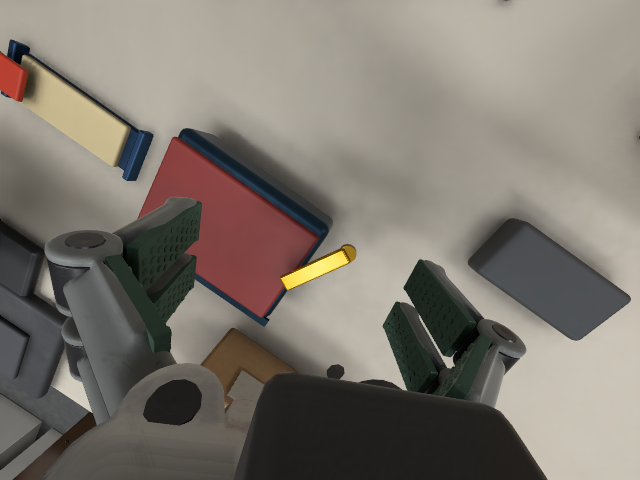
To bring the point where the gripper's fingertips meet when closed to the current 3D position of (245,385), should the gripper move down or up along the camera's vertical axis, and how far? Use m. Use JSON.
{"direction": "down", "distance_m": 0.135}

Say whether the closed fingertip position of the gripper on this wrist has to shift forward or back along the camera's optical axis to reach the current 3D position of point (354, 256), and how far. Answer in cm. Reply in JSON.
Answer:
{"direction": "forward", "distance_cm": 5.8}

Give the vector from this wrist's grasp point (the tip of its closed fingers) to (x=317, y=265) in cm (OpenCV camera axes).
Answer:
(0.6, 0.3, 6.2)

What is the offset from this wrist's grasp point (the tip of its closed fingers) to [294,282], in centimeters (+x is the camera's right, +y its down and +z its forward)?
(-1.3, 1.7, 6.9)

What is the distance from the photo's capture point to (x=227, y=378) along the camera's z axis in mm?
257

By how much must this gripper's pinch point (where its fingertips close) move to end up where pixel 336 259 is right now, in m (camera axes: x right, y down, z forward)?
(0.021, -0.002, 0.058)

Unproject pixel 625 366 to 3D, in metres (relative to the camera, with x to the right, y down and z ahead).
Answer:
(0.316, 0.131, 0.256)

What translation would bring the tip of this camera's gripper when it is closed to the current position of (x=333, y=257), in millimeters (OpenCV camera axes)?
(19, -4, 58)

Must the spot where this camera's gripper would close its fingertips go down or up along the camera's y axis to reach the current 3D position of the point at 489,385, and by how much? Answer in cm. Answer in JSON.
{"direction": "down", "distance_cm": 2.5}

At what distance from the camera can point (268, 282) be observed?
0.226 meters

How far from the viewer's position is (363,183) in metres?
0.249

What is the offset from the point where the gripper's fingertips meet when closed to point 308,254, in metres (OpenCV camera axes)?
(-0.002, -0.004, 0.091)

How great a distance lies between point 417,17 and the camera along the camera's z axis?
0.682 ft

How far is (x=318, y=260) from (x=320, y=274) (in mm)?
12

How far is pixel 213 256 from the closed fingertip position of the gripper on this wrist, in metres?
0.130

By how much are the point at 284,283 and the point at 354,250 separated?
0.064m

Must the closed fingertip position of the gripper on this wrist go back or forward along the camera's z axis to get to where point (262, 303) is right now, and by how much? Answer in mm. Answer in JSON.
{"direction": "forward", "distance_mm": 98}

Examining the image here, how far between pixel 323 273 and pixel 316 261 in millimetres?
11

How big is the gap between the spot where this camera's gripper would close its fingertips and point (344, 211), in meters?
0.137

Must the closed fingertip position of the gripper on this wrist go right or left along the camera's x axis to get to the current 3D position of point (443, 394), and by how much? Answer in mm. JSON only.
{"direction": "right", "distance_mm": 43}
